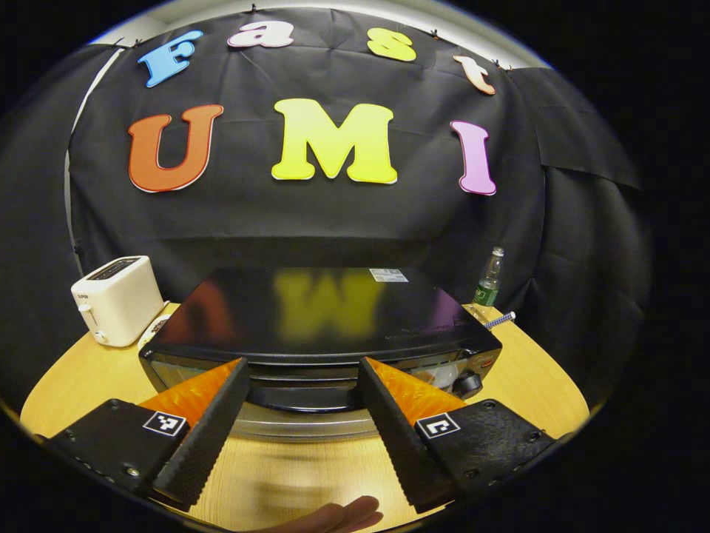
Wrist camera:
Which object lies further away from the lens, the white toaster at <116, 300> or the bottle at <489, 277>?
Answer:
The bottle.
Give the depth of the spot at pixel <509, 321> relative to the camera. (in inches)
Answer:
21.1 in.
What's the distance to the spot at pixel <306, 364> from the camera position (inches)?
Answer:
5.7 in.
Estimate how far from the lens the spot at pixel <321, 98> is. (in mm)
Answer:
501 mm.
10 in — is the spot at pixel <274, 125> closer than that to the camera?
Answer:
Nope.
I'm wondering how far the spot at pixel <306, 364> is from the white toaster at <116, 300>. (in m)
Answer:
0.422 m.
